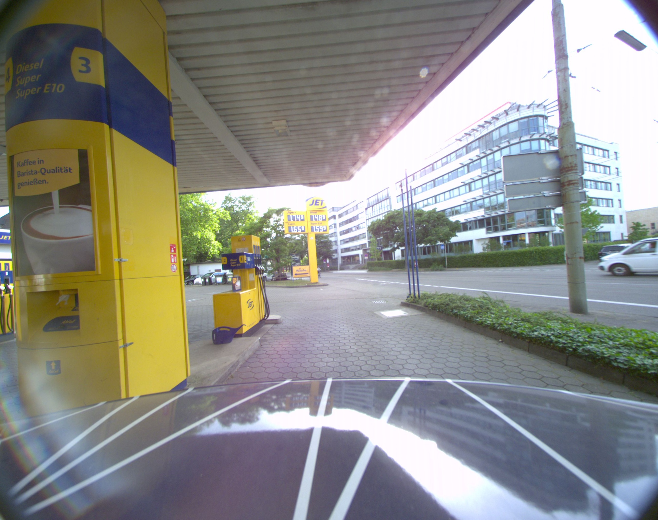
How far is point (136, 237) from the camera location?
87.7 inches

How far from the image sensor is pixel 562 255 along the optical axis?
2356 centimetres

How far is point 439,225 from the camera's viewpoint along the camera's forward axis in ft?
99.7

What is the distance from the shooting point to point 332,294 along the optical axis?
1447 centimetres

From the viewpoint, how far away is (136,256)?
7.27 feet

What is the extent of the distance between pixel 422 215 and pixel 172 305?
3285 centimetres

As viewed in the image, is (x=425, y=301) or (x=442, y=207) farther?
(x=442, y=207)

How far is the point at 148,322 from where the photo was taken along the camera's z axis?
228cm

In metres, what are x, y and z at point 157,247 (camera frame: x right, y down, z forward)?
(-1.85, -0.16, 2.47)

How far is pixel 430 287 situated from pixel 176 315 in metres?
14.7

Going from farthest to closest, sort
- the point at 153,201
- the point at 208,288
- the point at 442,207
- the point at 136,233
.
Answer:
the point at 442,207
the point at 208,288
the point at 153,201
the point at 136,233

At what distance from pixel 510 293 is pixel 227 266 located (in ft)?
39.7

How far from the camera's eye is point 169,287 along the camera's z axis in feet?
8.57

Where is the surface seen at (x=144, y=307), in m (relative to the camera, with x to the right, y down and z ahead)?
(-1.81, 0.43, 2.25)

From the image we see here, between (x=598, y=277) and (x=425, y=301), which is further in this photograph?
(x=598, y=277)

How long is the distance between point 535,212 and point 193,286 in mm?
30663

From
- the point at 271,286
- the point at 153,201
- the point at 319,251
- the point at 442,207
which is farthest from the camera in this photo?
the point at 319,251

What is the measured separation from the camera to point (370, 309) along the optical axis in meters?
8.72

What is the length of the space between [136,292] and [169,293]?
1.37 ft

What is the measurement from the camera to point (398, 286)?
16.9m

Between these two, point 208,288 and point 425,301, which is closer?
point 425,301

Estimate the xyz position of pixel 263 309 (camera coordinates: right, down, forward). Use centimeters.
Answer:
(-164, 114, 564)

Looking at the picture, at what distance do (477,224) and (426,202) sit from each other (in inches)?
448
